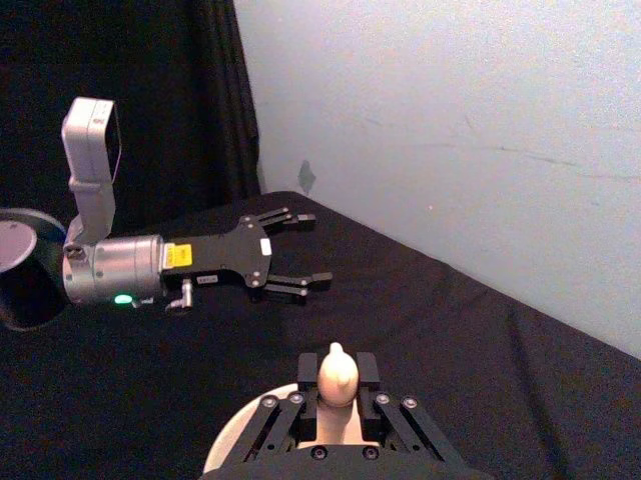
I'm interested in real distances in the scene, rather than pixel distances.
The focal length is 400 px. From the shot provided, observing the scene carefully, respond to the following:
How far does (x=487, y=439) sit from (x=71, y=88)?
34.79 inches

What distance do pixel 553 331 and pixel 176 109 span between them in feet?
2.687

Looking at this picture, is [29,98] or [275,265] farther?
[29,98]

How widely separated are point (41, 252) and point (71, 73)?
0.604m

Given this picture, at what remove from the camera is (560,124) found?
0.381 meters

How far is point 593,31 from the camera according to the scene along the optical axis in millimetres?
336

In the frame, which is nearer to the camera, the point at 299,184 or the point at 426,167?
the point at 426,167

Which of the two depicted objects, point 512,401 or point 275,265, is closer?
point 512,401

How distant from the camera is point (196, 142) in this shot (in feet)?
3.008

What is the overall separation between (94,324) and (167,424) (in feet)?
0.685

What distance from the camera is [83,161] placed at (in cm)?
23.9

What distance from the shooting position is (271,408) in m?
0.127

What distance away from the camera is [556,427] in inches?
12.69

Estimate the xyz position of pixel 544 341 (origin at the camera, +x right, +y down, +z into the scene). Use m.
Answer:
(0.236, 0.106, 0.408)

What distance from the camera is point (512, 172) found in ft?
1.440

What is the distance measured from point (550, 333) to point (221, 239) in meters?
0.355

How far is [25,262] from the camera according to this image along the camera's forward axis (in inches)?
11.79

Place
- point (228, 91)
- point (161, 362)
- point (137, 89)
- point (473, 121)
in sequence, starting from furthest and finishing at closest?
point (228, 91) > point (137, 89) > point (473, 121) > point (161, 362)

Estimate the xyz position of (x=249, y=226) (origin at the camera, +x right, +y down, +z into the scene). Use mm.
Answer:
(-66, -13, 379)

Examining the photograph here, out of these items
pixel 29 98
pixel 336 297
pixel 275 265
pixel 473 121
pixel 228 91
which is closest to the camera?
pixel 473 121

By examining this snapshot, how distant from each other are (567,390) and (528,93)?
11.39 inches

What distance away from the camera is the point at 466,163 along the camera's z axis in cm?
48.7

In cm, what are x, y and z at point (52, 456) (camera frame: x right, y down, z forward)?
(-22.3, 18.2, 32.8)
